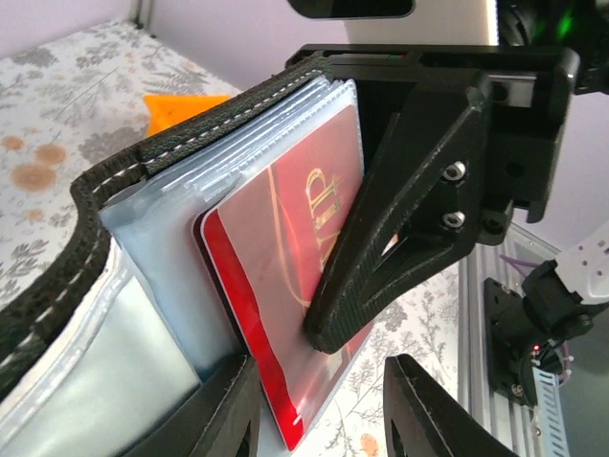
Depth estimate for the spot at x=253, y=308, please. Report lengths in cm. 8.6
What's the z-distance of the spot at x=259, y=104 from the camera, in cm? 8.9
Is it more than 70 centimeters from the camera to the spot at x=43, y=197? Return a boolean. false
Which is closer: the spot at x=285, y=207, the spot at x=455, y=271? spot at x=285, y=207
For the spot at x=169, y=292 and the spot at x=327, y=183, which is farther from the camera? spot at x=327, y=183
